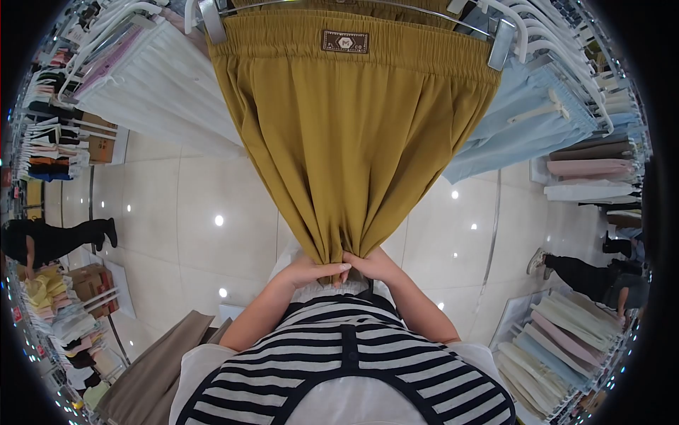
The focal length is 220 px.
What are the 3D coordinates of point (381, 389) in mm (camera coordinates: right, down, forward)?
(57, 182, 165)

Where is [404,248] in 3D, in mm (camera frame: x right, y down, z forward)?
(478, 212, 1277)

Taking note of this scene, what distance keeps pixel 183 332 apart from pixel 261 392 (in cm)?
96.6

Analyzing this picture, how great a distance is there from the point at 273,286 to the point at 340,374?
211mm

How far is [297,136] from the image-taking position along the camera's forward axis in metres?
0.23

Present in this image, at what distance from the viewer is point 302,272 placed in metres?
0.35

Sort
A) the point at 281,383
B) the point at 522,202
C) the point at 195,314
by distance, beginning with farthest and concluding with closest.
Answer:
the point at 522,202 → the point at 195,314 → the point at 281,383

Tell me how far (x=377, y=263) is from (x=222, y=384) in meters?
0.29

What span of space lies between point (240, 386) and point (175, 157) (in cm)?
155.5

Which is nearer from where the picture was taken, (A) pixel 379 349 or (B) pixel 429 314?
(A) pixel 379 349

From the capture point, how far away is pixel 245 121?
213 mm

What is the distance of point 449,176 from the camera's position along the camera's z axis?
958 mm

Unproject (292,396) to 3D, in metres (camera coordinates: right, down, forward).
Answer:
(-0.033, 0.174, 0.151)

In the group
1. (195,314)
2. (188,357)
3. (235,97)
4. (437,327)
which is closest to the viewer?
(235,97)

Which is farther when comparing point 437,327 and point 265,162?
point 437,327

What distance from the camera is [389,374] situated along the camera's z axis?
181 millimetres

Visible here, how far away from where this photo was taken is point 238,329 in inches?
12.87

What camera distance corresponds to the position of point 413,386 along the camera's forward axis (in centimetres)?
16.2

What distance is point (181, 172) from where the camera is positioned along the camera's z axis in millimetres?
1245

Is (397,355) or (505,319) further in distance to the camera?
(505,319)

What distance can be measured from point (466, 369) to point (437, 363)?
0.134 ft

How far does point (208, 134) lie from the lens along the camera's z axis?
0.69 metres

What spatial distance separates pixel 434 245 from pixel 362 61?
1.30 meters
